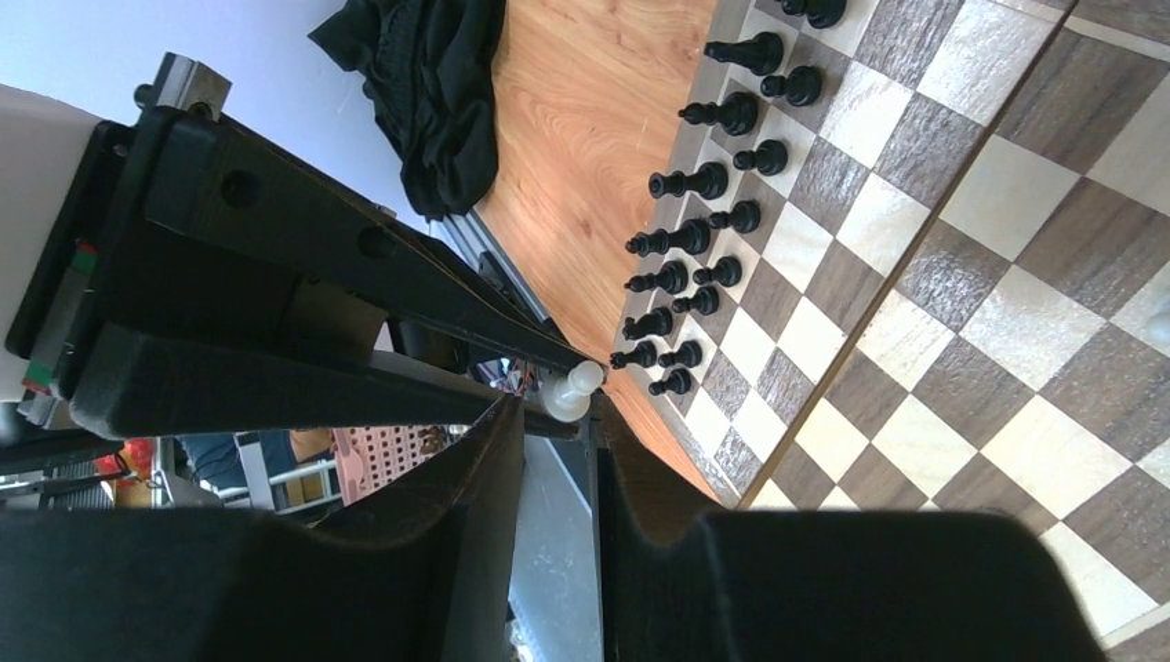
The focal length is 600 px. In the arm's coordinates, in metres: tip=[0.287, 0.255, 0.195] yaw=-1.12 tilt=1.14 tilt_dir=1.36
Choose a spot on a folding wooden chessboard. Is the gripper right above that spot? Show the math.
Folding wooden chessboard: pixel (931, 373)
Where the gripper would land: (912, 325)
Gap right in the image ≈ 0.010 m
Gap up in the image ≈ -0.016 m
Image right, in the arm's axes = (cos(yaw), sin(yaw)) = (cos(-1.12), sin(-1.12)) = (0.436, -0.900)
Image up, in the arm's axes = (-sin(yaw), cos(yaw)) = (0.900, 0.436)
Move = gap right × image right + gap up × image up = 0.010 × (0.436, -0.900) + (-0.016) × (0.900, 0.436) = (-0.010, -0.016) m
Goal = tip + move = (0.287, 0.255) + (-0.010, -0.016) = (0.277, 0.239) m
Length of the move = √((-0.010)² + (-0.016)²) = 0.019 m
Lined up (within 0.02 m)? 0.019 < 0.02, so yes
